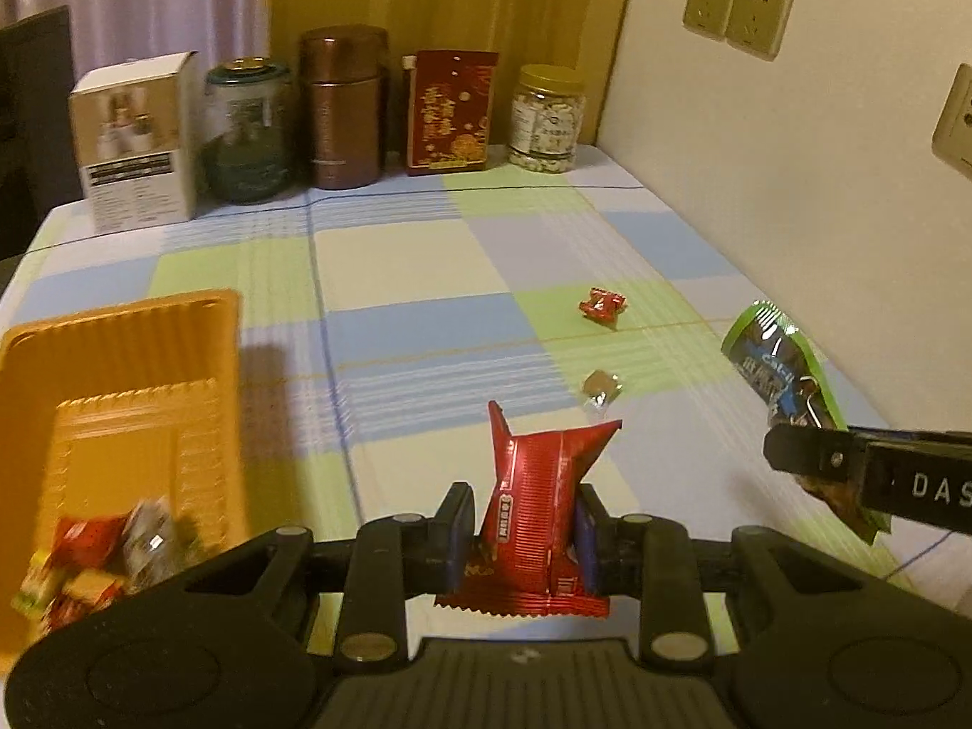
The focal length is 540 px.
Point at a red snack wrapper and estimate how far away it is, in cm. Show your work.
Position in the image: (539, 505)
Edges: (521, 615), (550, 430)
Apparent span = sqrt((550 - 521)^2 + (615 - 430)^2) = 187 px
Actual span ≈ 5.1 cm
Depth = focal length * actual span / apparent span = 540 * 5.1 / 187 = 14.7 cm
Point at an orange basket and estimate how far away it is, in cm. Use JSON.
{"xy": [203, 342], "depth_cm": 34.7}
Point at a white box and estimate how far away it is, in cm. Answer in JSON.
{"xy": [136, 143], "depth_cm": 42.4}
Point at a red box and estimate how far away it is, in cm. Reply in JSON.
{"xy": [450, 110], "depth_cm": 60.3}
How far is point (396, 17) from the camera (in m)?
0.57
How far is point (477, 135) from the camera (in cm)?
64.4
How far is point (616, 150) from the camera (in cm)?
78.6
